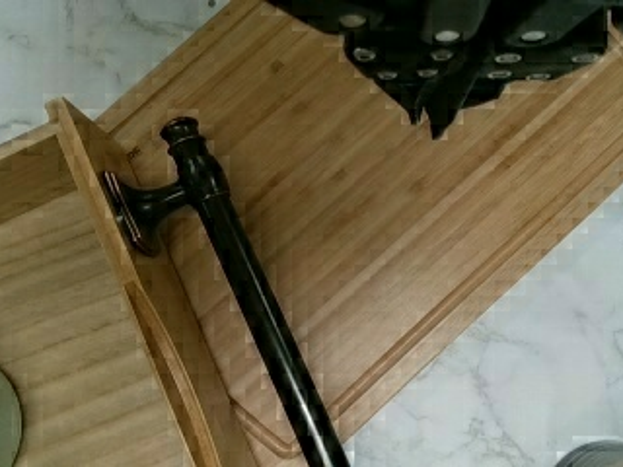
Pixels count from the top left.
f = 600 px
Camera-to-surface at (x=431, y=197) range (millimetres)? Roughly is fine. Format: JSON
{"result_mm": 435}

How far back from the lens is the surface at (x=329, y=320) (millimetres)? Roughly is fine. Format: JSON
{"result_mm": 426}

distance from camera to the surface at (x=137, y=22) (millimetres)? Roughly is fine. Format: JSON
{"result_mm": 464}

